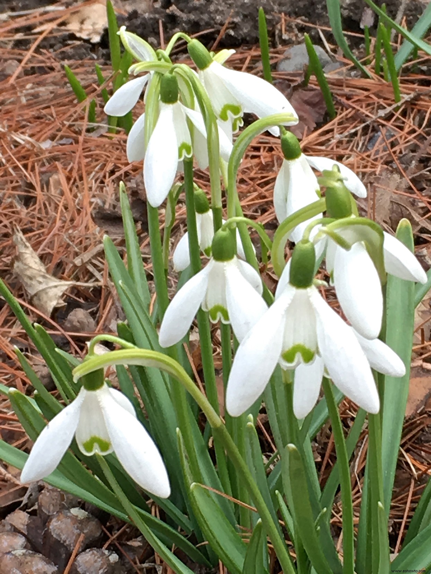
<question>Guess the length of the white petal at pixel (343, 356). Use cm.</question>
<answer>Around 2.0 cm, longest side.</answer>
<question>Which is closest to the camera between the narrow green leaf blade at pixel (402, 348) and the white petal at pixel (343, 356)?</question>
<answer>That's the white petal.</answer>
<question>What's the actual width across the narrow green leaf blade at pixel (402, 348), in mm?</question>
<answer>Somewhere near 6 mm.</answer>
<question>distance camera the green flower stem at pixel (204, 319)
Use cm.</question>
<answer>I'd say 18.7 cm.</answer>
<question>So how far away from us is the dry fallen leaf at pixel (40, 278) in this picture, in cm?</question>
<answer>Estimated at 29.3 cm.</answer>
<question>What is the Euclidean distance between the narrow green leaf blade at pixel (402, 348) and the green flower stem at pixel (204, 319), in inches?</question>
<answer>About 1.8 in, straight-line.</answer>
